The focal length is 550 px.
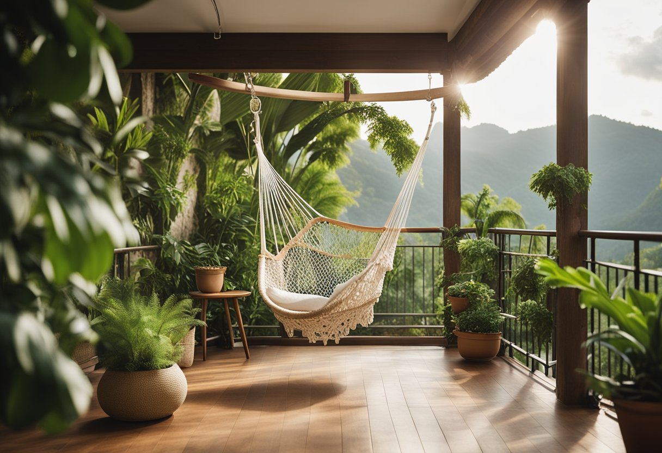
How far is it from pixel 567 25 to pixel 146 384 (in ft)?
8.07

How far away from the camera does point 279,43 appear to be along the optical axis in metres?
3.63

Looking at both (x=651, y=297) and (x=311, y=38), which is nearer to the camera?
(x=651, y=297)

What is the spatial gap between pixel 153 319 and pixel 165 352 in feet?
0.53

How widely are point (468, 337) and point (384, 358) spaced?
56 centimetres

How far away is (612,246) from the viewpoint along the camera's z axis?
14.7 metres

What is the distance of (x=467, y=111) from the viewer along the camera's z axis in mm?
5164

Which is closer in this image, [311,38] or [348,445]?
[348,445]

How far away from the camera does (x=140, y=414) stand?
2299mm

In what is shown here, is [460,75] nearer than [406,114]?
Yes

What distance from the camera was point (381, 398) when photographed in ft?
8.83

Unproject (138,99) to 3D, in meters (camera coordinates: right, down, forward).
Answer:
(-1.32, -0.87, 3.74)

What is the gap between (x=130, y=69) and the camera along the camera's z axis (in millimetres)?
3654

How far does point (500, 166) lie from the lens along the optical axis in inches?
613

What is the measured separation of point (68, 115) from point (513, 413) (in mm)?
2264

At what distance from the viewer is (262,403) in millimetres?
2645

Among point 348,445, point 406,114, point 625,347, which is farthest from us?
point 406,114

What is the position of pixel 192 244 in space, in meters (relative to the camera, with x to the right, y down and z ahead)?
(-1.09, 0.14, 4.33)

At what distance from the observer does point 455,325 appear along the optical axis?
3.82m

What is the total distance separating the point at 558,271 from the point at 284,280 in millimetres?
2292

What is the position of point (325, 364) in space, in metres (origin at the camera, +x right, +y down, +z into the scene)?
(-0.03, 0.87, 3.46)

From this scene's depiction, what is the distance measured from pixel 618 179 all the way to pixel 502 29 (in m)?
13.6

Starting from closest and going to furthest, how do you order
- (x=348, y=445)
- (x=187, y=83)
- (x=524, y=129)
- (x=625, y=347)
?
(x=625, y=347) < (x=348, y=445) < (x=187, y=83) < (x=524, y=129)
